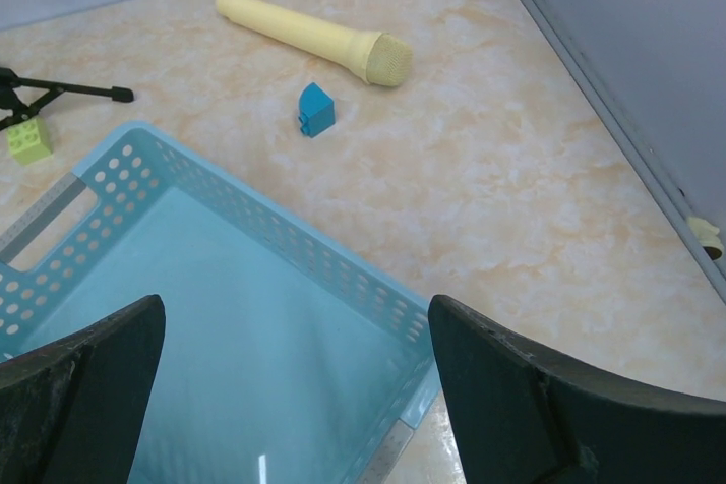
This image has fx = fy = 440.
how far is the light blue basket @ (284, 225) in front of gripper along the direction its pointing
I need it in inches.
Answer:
5.0 in
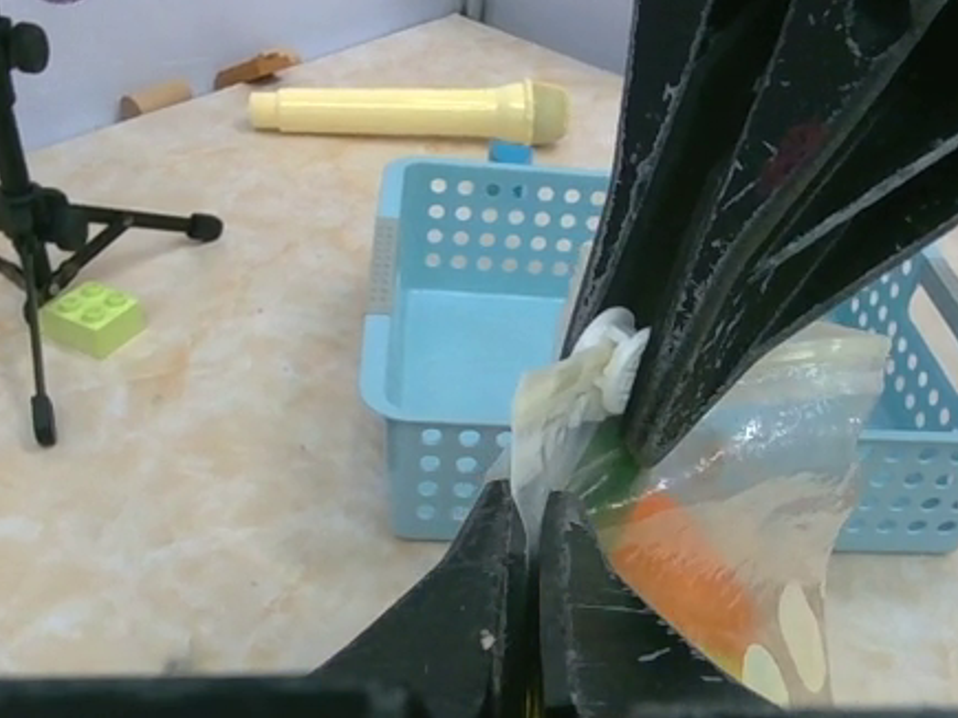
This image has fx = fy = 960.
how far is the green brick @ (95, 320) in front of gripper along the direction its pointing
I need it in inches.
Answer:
10.2 in
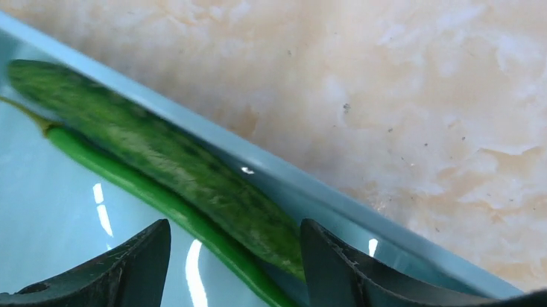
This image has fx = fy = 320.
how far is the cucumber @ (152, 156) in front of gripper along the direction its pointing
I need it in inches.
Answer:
1.3 in
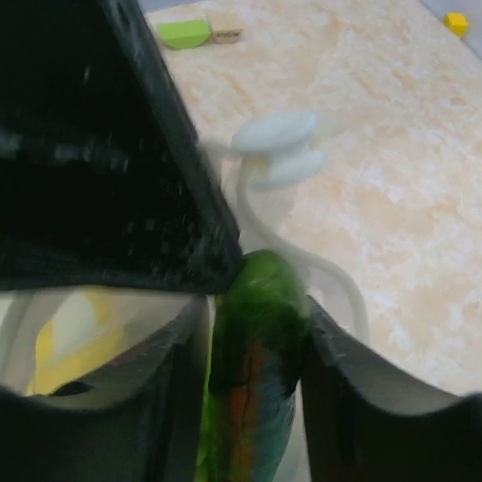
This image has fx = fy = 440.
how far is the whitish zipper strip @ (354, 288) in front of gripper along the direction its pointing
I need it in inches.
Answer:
5.1 in
